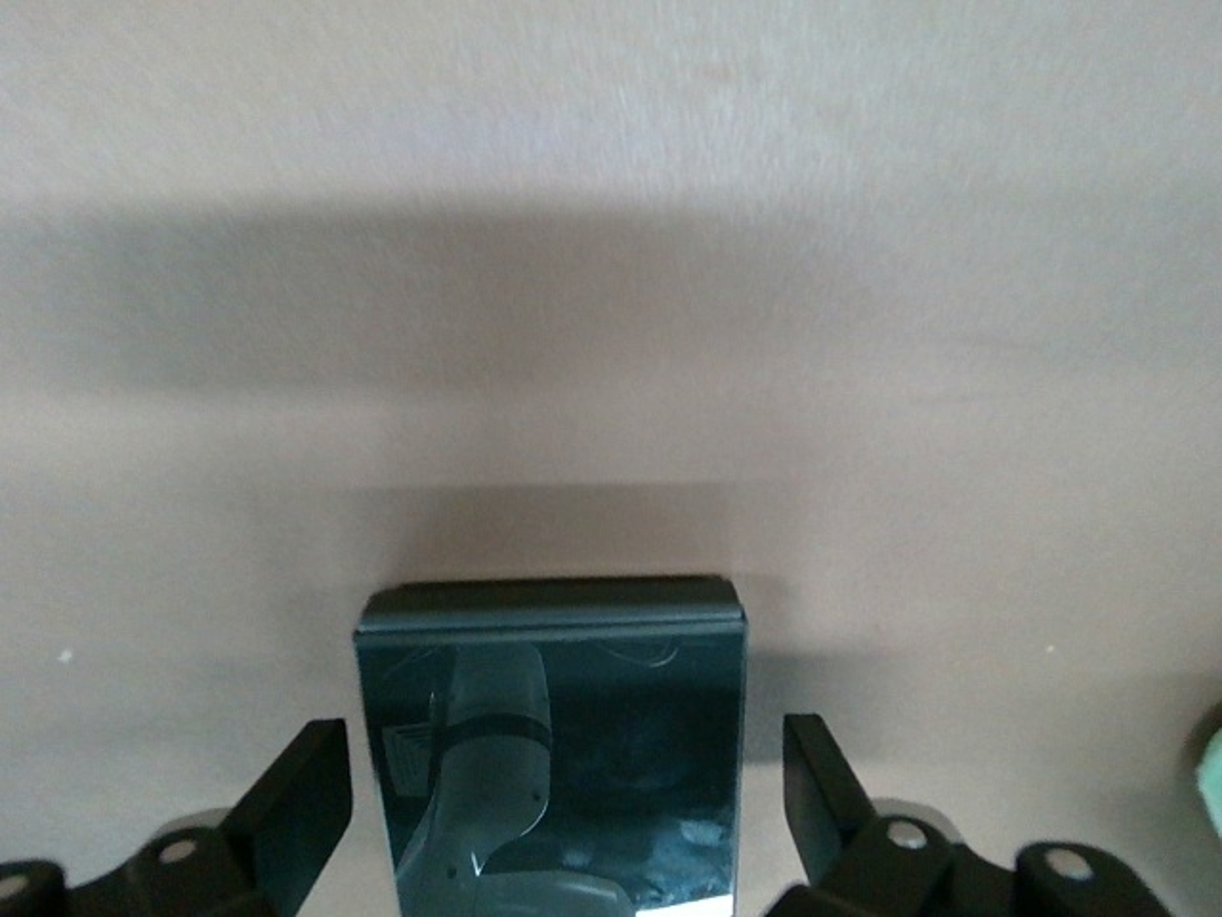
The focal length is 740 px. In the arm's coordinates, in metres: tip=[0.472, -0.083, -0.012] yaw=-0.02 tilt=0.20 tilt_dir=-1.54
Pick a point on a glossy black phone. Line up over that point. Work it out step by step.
Glossy black phone: at (548, 744)
Where the gripper would land: (566, 730)
Error right in the picture ≈ -0.002 m
Error up in the picture ≈ 0.016 m
Picture right, in the arm's axes = (cos(yaw), sin(yaw)) = (cos(-0.02), sin(-0.02)) = (1.000, -0.020)
Picture up, in the arm's axes = (-sin(yaw), cos(yaw)) = (0.020, 1.000)
Move = error right × picture right + error up × picture up = -0.002 × (1.000, -0.020) + 0.016 × (0.020, 1.000) = (-0.002, 0.016) m
New position = tip + move = (0.472, -0.083) + (-0.002, 0.016) = (0.470, -0.067) m
Length of the move = √((-0.002)² + 0.016²) = 0.016 m
Lined up before moving (within 0.02 m)? 0.016 < 0.02, so yes
